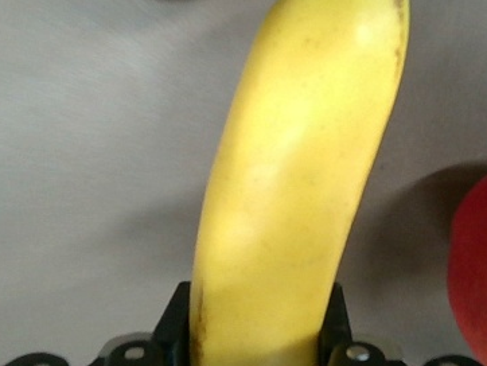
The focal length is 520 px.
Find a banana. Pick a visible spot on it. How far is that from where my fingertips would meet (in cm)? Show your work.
Where the fingertips would meet: at (258, 329), depth ≈ 16.4 cm
Banana: at (323, 66), depth ≈ 10.8 cm
Ahead = object depth − fingertip depth = 10.8 − 16.4 = -5.6 cm
Right of the fingertips ≈ 1.7 cm
Down from the fingertips ≈ -7.6 cm
Total distance = √(ahead² + right² + down²) = √((-5.6)² + 1.7² + (-7.6)²) = 9.6 cm
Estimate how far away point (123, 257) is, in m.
0.195
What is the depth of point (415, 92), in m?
0.183
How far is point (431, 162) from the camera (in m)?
0.188
